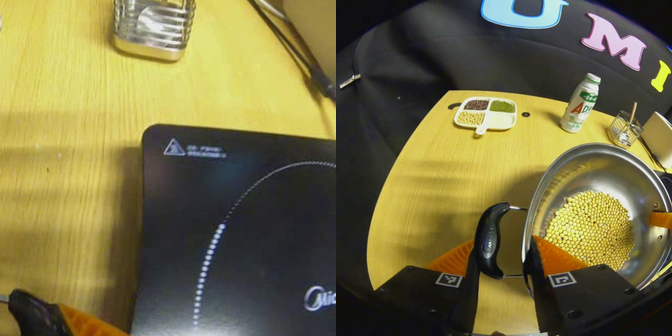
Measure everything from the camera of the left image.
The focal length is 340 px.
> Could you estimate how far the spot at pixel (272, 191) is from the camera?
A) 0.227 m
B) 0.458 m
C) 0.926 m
A
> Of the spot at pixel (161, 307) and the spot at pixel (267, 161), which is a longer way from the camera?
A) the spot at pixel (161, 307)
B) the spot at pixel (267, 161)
B
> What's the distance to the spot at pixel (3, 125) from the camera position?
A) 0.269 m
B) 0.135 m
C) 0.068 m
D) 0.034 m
A
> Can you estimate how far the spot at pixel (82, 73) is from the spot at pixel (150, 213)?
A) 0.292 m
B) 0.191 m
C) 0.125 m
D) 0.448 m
B
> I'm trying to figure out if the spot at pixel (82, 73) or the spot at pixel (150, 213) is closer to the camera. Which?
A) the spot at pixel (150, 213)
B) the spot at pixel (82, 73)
A
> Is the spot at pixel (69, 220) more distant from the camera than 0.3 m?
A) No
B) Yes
A
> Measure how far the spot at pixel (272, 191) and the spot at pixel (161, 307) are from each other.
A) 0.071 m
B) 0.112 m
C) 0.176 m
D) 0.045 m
B
